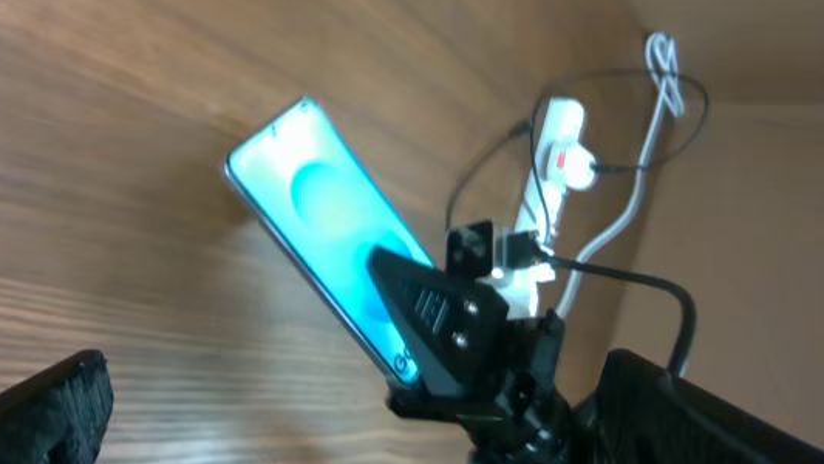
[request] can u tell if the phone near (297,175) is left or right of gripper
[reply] I'm going with left.
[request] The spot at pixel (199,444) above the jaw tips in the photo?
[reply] No.
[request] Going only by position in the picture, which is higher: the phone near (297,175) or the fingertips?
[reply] The phone near (297,175) is higher in the picture.
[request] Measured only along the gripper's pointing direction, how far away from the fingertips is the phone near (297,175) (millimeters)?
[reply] 151 mm along the approach axis.
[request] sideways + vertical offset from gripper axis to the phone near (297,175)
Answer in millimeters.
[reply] Shift 29 mm left and 24 mm down.
